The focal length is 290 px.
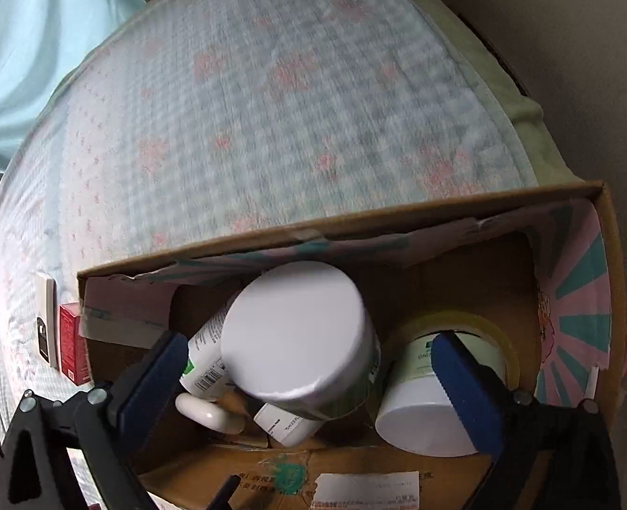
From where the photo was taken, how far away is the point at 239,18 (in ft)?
0.82

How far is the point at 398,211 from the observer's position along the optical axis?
100 mm

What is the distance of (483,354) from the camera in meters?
0.12

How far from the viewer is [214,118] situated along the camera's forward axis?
0.808ft

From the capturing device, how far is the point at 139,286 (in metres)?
0.20

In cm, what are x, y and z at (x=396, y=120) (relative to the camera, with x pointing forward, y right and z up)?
(20.1, 6.5, 10.4)

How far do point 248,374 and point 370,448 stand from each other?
12.4cm

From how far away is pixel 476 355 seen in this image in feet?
0.39

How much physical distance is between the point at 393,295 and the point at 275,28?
0.29 meters

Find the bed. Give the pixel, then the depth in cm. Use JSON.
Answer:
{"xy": [259, 119], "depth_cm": 23.4}

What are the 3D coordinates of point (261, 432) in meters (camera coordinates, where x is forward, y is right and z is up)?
(0.213, -0.044, -0.153)

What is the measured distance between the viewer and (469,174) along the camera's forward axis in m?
0.18

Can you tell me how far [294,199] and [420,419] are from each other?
17.2cm

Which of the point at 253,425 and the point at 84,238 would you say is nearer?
the point at 253,425

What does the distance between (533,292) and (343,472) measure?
177 mm

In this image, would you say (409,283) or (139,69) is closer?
(409,283)

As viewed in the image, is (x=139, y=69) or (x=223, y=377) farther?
(x=139, y=69)

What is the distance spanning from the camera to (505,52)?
314mm
